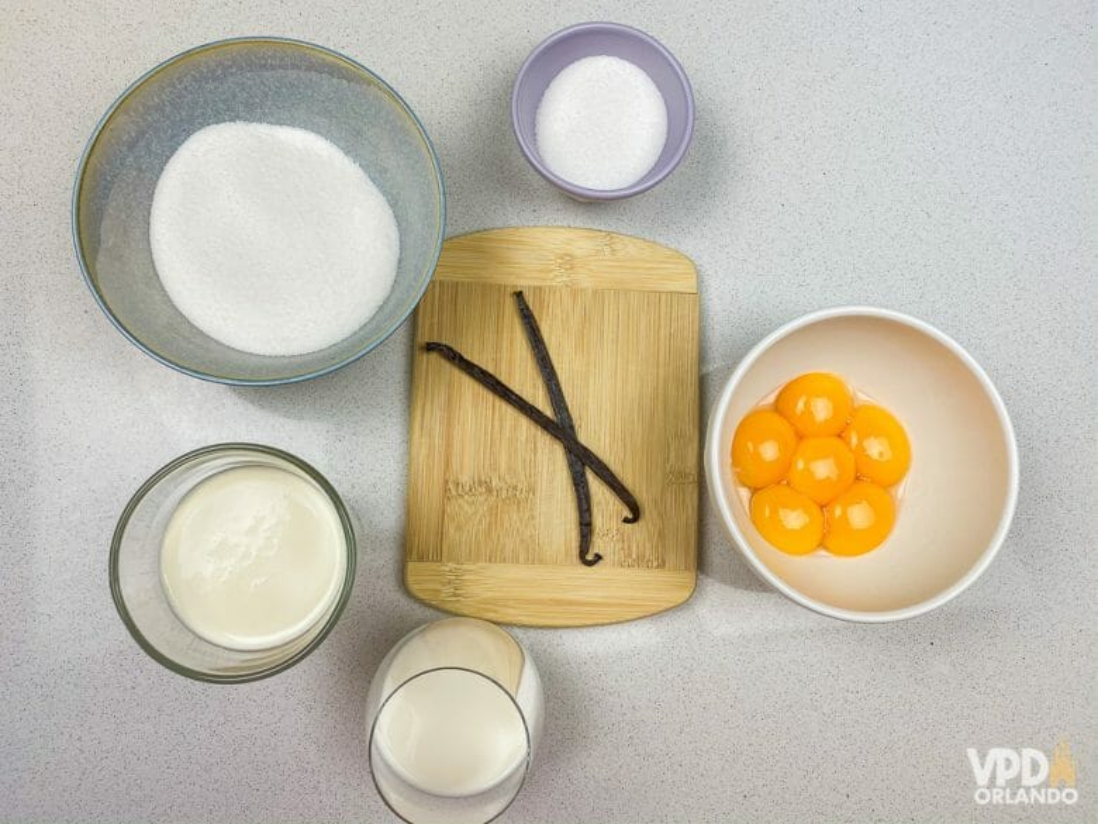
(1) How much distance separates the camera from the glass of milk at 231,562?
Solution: About 55.4 cm from the camera.
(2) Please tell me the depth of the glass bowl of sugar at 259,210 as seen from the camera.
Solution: About 55.1 cm.
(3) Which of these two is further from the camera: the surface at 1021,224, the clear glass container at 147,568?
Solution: It would be the surface at 1021,224.
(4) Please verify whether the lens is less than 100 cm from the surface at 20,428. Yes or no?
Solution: yes
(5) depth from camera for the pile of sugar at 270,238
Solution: It's roughly 55.1 cm from the lens.
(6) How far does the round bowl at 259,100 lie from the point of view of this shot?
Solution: Estimated at 55.7 cm.
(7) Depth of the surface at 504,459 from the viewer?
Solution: 58.9 cm.
